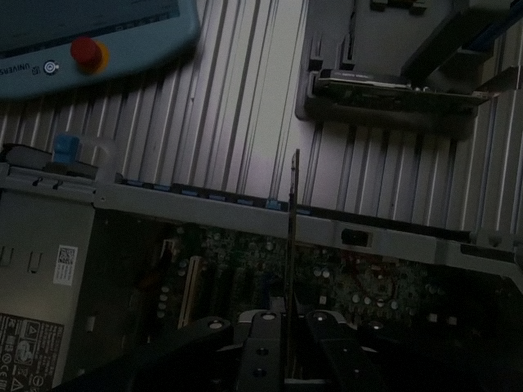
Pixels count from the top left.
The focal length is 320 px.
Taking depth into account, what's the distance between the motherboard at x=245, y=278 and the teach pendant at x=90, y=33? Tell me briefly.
Straight line: 0.326 m.

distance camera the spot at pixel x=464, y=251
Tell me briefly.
Roughly 0.217 m.

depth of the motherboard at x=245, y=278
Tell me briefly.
0.350 m from the camera.

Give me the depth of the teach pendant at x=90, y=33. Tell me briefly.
Estimated at 0.360 m.

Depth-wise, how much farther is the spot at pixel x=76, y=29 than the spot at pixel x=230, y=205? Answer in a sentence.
It's 0.156 m farther away.

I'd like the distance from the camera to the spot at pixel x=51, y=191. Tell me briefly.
Around 0.212 m.

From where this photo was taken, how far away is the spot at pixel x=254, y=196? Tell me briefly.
Maybe 0.371 m.

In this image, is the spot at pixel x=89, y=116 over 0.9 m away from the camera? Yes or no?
No.

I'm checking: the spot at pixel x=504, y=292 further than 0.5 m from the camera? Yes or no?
No.

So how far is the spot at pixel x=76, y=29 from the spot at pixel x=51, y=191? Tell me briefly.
Approximately 0.252 m.

